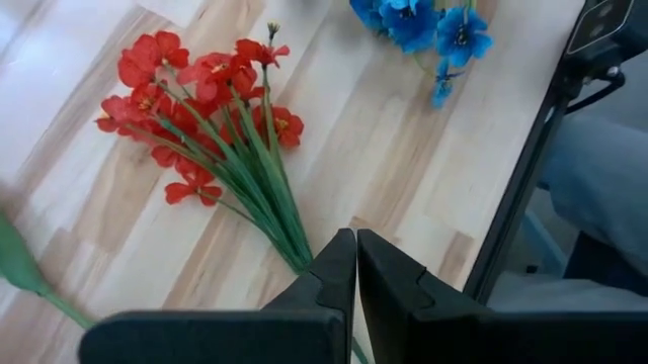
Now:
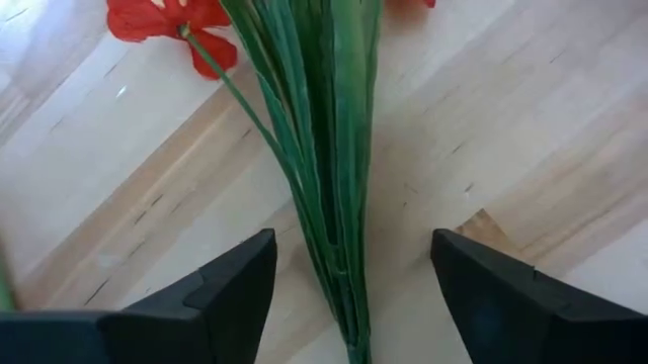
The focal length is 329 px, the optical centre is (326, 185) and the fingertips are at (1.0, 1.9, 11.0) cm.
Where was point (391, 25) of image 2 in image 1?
[285, 156]
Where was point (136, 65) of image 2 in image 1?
[167, 212]
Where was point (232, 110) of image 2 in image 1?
[227, 215]
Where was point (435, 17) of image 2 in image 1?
[302, 146]
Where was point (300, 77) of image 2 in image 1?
[259, 191]
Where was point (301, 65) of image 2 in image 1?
[256, 186]
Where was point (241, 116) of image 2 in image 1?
[233, 217]
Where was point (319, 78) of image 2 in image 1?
[265, 189]
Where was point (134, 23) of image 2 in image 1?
[176, 195]
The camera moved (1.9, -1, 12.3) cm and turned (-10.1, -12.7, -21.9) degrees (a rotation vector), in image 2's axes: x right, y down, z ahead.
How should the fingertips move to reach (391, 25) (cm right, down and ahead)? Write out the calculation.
Same point in image 1: (285, 156)
Lens distortion: small
Corrected for the turn = (285, 156) rotated by (10.1, 12.7, 21.9) degrees = (382, 97)
Shift in y = 97 - 25 = 72 px
Pixels from centre = 97 - 185 = -88 px
Depth = (focal length * move down - pixels from centre * move ahead) / shift = (329 * (-1) - (-88) * 12.3) / 72 = (-329 - (-1082.4)) / 72 = 753.4 / 72 = 10.5 cm
Right of the camera = (x - centre x) * depth / focal length = (391 - 326) * 10.5 / 329 = 2.1 cm
Down from the camera = (y - centre y) * depth / focal length = (25 - 185) * 10.5 / 329 = -5.1 cm
From the fingertips = (right, down, depth) - fingertips = (2.1, -5.1, 10.5) - (1.0, 1.9, 11.0) = (1.1, -7.0, -0.5) cm
Between the fingers? no
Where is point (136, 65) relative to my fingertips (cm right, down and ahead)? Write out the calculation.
Same point in image 1: (167, 212)
Lens distortion: small
Corrected for the turn = (167, 212) rotated by (10.1, 12.7, 21.9) degrees = (258, 111)
Shift in x = 258 - 136 = 122 px
Pixels from centre = 258 - 326 = -68 px
Depth = (focal length * move right - pixels from centre * move ahead) / shift = (329 * 1.9 - (-68) * 12.3) / 122 = (625.1 - (-836.4)) / 122 = 1461.5 / 122 = 12.0 cm
Right of the camera = (x - centre x) * depth / focal length = (136 - 326) * 12.0 / 329 = -6.9 cm
Down from the camera = (y - centre y) * depth / focal length = (65 - 185) * 12.0 / 329 = -4.4 cm
From the fingertips = (right, down, depth) - fingertips = (-6.9, -4.4, 12.0) - (1.0, 1.9, 11.0) = (-7.9, -6.3, 1.0) cm
Between the fingers? no
